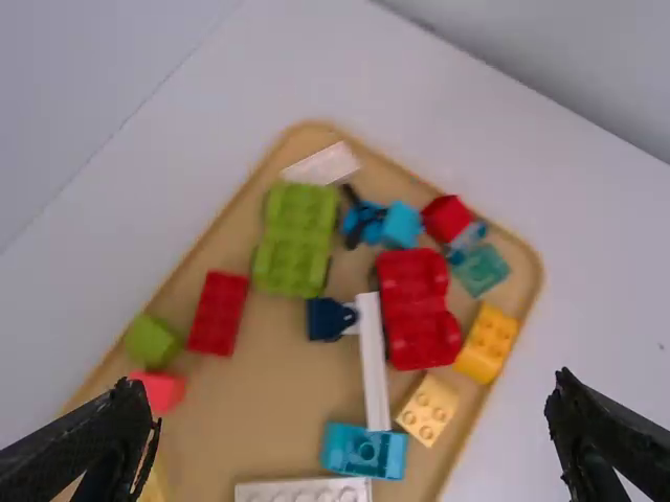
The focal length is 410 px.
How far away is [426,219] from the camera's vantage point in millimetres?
356

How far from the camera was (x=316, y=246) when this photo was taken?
0.331 metres

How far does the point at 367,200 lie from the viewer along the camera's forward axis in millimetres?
379

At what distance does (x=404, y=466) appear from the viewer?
31.3cm

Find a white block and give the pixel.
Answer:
(303,489)

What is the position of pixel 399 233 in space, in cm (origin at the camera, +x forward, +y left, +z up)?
(34.1, -4.6, 1.8)

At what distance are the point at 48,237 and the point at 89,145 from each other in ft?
0.293

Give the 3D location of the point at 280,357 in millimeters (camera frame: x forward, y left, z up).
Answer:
(326, 51, -81)

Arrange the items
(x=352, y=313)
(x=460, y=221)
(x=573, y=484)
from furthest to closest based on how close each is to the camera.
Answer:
(x=460, y=221)
(x=352, y=313)
(x=573, y=484)

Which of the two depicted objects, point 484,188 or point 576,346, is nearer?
point 576,346

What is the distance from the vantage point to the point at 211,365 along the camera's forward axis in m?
0.319

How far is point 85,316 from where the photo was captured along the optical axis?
330mm

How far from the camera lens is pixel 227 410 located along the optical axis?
1.018ft

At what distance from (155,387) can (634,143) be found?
0.517 metres

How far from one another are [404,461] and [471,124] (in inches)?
12.57

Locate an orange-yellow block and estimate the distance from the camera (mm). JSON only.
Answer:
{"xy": [487, 343], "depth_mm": 323}

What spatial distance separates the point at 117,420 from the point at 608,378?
1.273ft

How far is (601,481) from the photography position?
0.080 m
